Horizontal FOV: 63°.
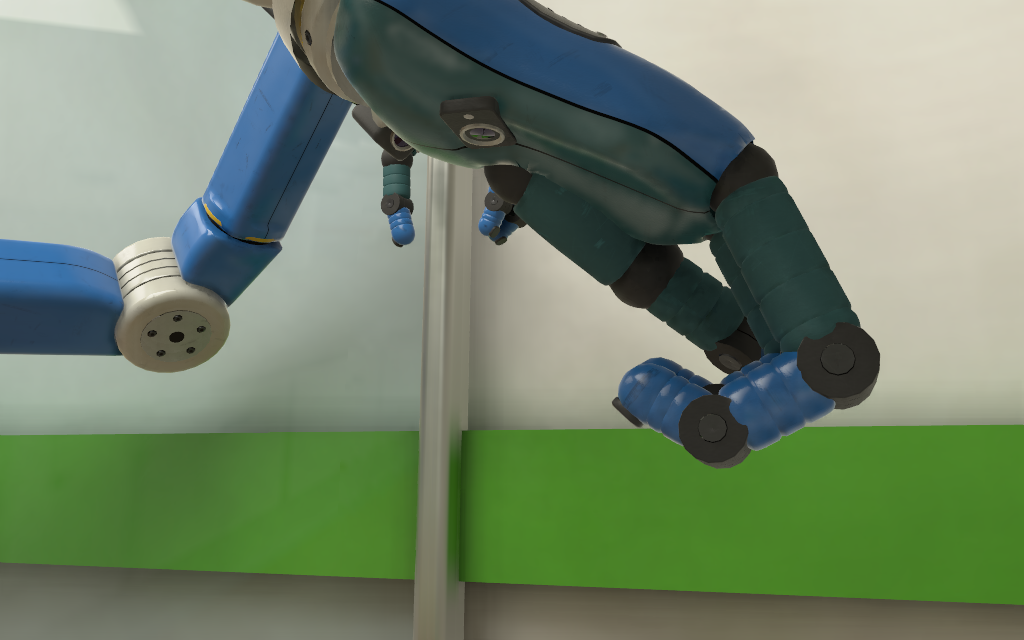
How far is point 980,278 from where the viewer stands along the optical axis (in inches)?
28.22

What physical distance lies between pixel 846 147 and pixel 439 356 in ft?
1.373

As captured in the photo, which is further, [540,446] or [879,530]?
[540,446]

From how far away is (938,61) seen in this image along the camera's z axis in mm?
761

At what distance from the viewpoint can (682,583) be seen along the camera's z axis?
0.675 m

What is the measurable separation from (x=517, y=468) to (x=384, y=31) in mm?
569

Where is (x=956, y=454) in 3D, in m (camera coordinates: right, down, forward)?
(0.339, 0.102, 0.638)

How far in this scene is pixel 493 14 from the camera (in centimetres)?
20.2

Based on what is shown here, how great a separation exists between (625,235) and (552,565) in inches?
20.94

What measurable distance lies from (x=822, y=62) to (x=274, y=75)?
1.641ft

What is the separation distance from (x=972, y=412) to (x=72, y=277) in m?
0.754

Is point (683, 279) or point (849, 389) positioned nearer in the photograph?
point (849, 389)

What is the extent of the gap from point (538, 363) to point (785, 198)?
24.85 inches

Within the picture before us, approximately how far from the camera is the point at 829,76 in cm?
78.6

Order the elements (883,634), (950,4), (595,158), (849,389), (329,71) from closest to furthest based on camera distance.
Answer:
(849,389) → (595,158) → (329,71) → (883,634) → (950,4)

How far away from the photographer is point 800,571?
65.2cm

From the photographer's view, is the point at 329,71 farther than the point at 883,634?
No

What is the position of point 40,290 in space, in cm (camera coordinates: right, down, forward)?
(-37.4, -2.3, 66.5)

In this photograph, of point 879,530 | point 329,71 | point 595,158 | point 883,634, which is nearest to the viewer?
point 595,158

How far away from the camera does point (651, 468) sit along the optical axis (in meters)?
0.699

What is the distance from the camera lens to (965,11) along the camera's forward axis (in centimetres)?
76.3

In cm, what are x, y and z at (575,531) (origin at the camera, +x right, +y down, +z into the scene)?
(5.4, 17.8, 70.6)

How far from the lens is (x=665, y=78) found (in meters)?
0.193
